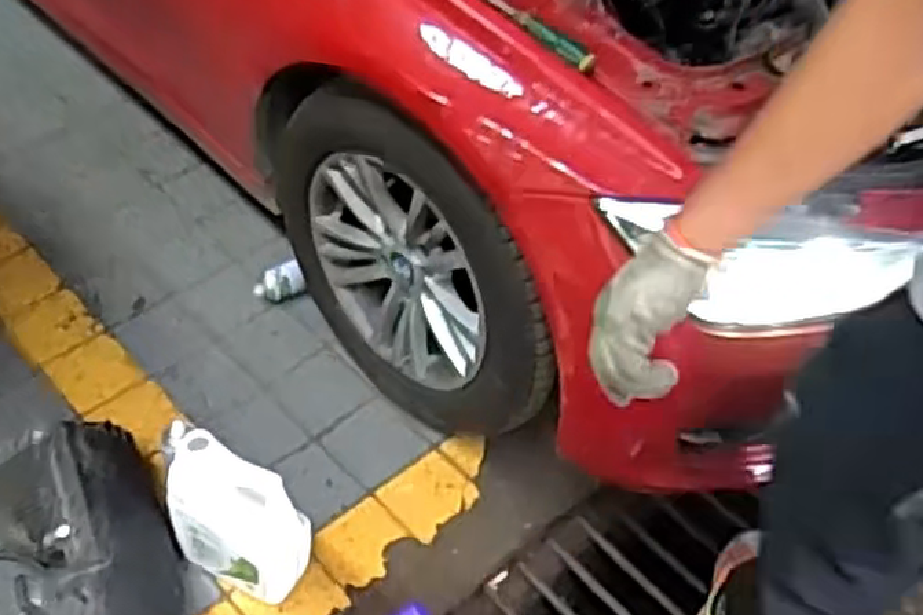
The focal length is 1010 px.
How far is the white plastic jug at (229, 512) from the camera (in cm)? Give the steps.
Endpoints: (165, 470), (310, 561)
Real span ≈ 26.9 cm
Span in the image = sqrt((310 - 165)^2 + (561 - 470)^2) = 171 px
Distance = focal length * real span / span in the image = 1010 * 26.9 / 171 = 158.9 cm
